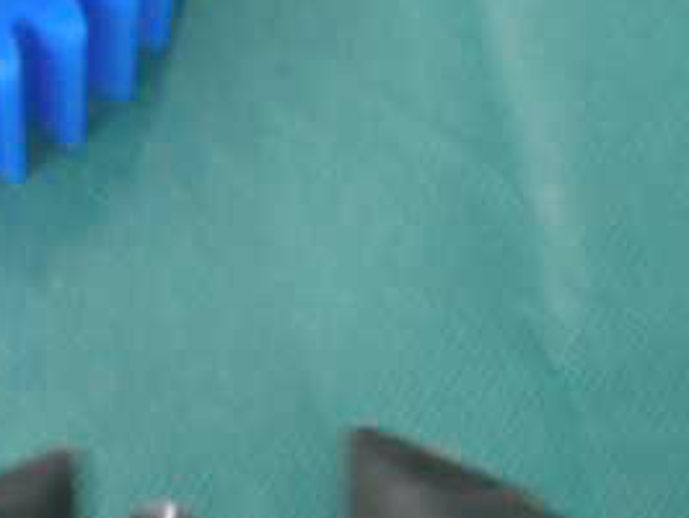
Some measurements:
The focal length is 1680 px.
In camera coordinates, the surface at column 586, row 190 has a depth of 0.224m.
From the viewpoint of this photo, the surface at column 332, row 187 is 0.219m away.
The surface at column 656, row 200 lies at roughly 0.225m from the camera.
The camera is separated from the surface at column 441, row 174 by 0.222m.
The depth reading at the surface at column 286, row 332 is 0.210m.
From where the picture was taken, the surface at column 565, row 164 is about 0.226m away.
